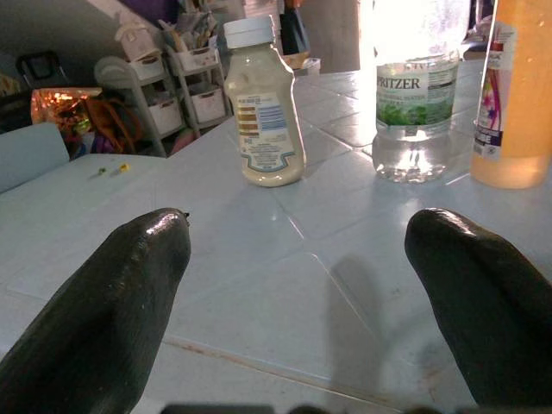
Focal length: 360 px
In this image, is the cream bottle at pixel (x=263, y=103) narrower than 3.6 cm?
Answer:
Nope
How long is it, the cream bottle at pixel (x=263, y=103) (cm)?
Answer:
~13.8 cm
